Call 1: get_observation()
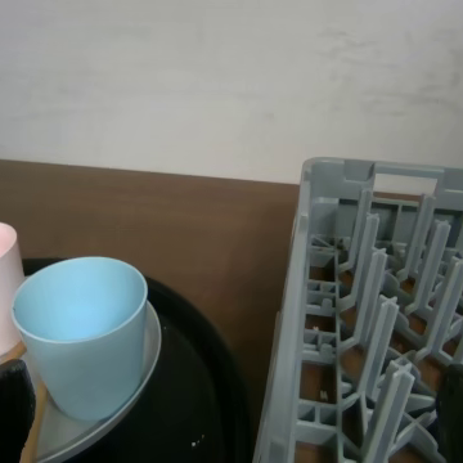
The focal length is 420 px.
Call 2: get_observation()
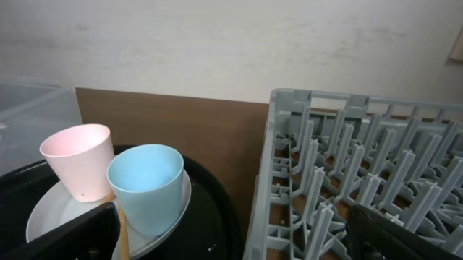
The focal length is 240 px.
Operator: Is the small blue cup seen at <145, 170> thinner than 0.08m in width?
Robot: yes
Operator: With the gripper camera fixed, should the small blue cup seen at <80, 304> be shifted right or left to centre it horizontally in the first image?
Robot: right
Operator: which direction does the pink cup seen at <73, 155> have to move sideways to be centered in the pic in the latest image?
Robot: right
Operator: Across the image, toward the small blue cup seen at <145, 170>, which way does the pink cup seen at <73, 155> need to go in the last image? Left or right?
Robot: right
